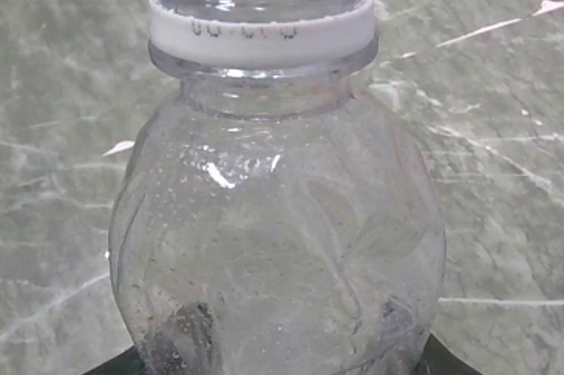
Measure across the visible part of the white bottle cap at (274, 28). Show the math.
Physical size: about 2.9 cm
Opposite edges: (150, 30), (374, 28)
Size in pixels = sqrt((374 - 150)^2 + (30 - 28)^2) = 224 px
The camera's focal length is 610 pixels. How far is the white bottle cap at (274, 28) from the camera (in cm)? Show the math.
Distance from the camera = focal length * physical size / size in pixels = 610 * 2.9 / 224 = 7.9 cm
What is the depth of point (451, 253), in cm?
34.6
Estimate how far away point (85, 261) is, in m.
0.359
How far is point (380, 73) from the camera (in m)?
0.398
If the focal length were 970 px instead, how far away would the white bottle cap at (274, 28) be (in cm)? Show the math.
Distance from the camera = focal length * physical size / size in pixels = 970 * 2.9 / 224 = 12.6 cm
